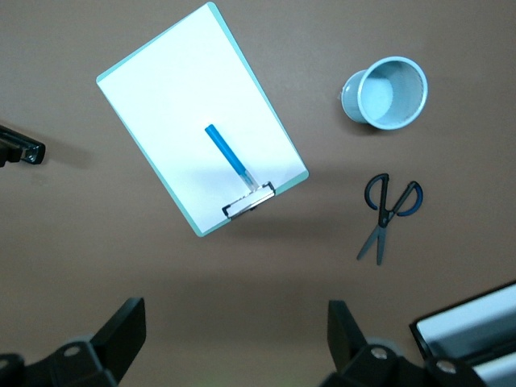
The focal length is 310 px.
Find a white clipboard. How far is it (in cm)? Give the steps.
Pixel: (161, 97)
Endpoints: (153, 40), (259, 203)
Span in the image = √((259 − 153)² + (203 − 40)²) = 194 px
Physical span ≈ 30.6 cm
Depth = focal length × physical span / span in the image = 310 × 30.6 / 194 = 48.9 cm
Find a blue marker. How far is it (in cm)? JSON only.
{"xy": [230, 157], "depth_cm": 50.1}
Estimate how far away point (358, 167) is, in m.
0.517
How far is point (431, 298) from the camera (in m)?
0.567
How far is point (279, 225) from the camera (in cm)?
54.3
